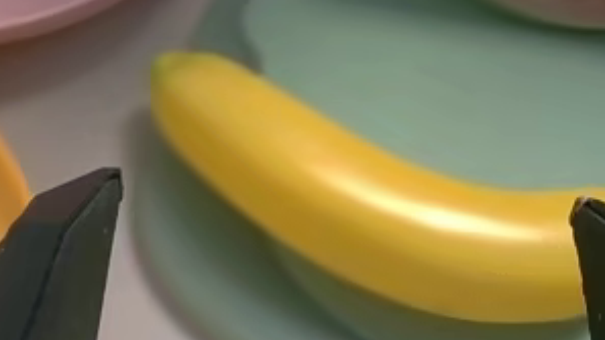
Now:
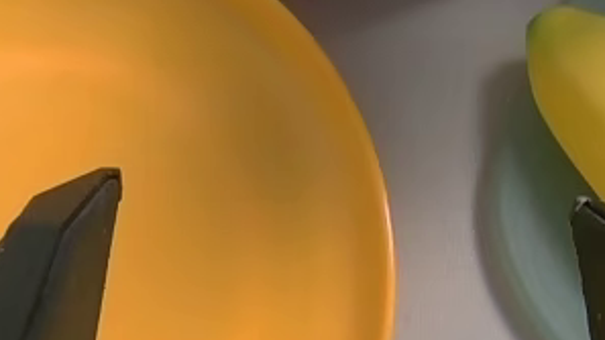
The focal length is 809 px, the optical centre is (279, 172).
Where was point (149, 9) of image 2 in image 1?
out of view
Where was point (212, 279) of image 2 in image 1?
out of view
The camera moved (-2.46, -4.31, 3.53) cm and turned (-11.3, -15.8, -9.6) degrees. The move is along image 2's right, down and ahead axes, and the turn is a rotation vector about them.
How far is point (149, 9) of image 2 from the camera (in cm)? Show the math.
In image 1: out of view, so can't triangulate
Depth ~ 22.7 cm
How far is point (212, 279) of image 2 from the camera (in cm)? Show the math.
In image 1: out of view, so can't triangulate
Depth ~ 20.6 cm
